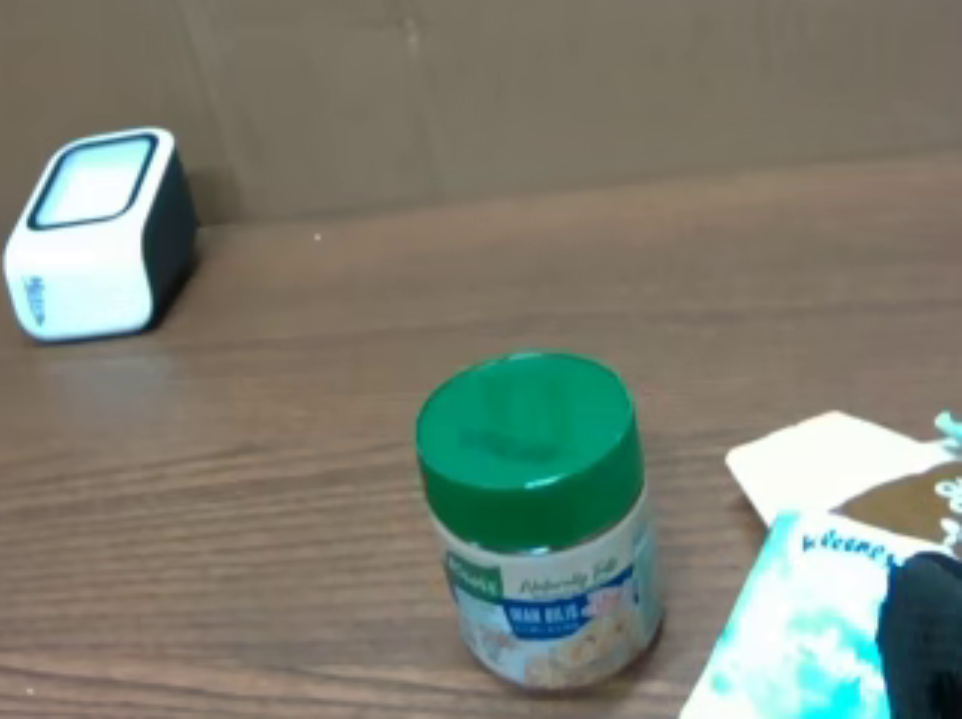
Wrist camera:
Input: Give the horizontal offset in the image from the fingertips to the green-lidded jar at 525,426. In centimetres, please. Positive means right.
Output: +3.0
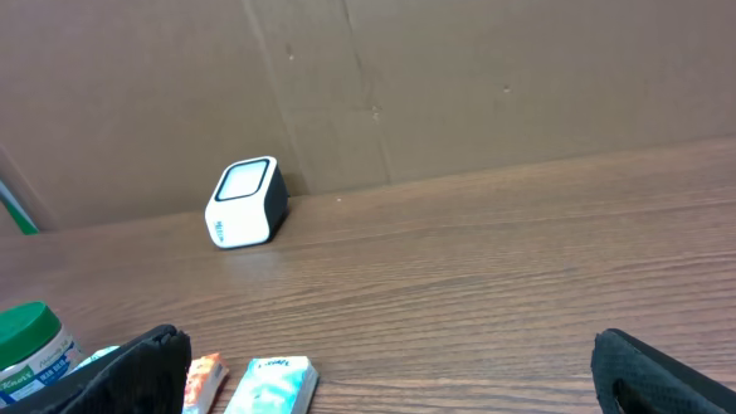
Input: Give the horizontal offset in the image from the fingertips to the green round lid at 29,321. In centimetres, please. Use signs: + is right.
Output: -28.2
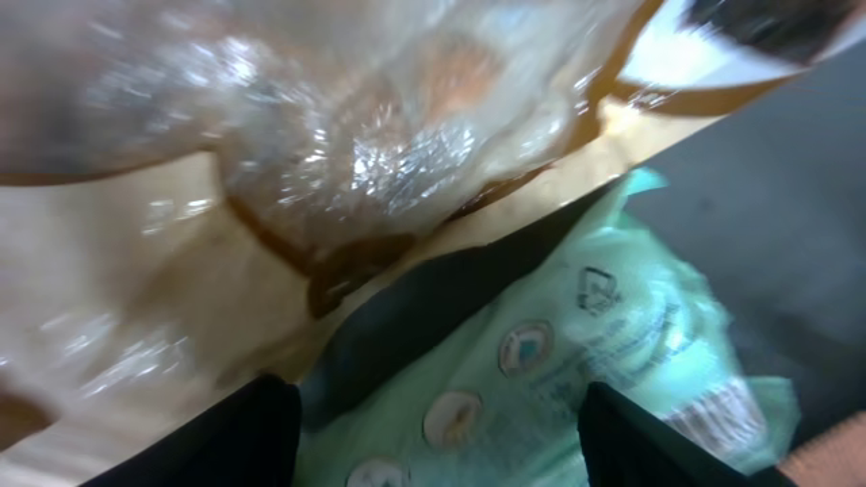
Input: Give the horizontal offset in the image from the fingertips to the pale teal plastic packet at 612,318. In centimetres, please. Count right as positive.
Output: +3.6
